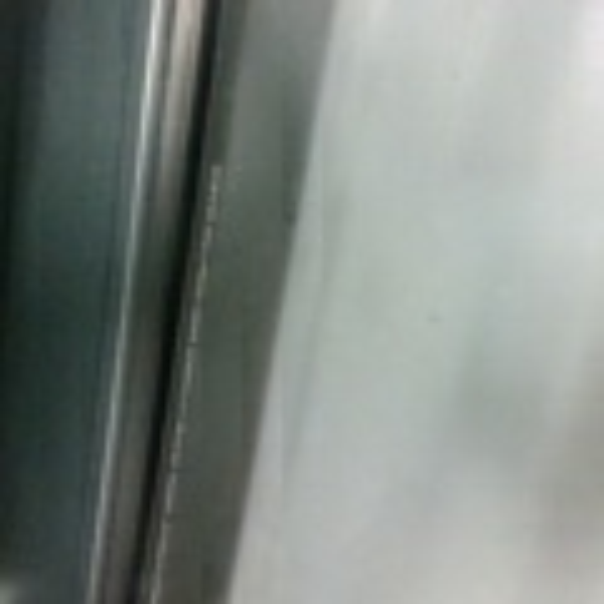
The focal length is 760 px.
Q: Tell me the distance from the camera to the surface at x=168, y=239. I need it in inches. No need to be exact.
A: Roughly 8 inches.
Q: depth of the grey counter at x=440, y=314
I need it in inches. No need to be exact.
A: 8 inches.
Q: Which sits further from the lens, the surface at x=218, y=168 or the surface at x=571, y=339?
A: Looks like the surface at x=218, y=168.
Q: camera to the surface at x=576, y=123 distance pls
I need it in inches. No need to be exact.
A: Estimated at 7 inches.
